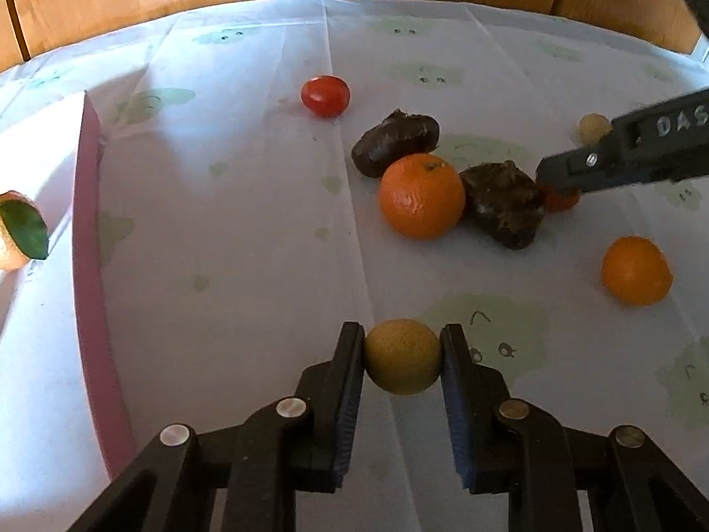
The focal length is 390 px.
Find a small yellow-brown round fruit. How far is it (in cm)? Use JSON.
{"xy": [401, 348], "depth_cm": 10.2}
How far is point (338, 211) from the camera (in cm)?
18.5
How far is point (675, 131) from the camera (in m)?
0.103
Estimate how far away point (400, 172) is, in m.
0.166
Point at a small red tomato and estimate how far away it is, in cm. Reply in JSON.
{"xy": [324, 95], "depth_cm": 22.0}
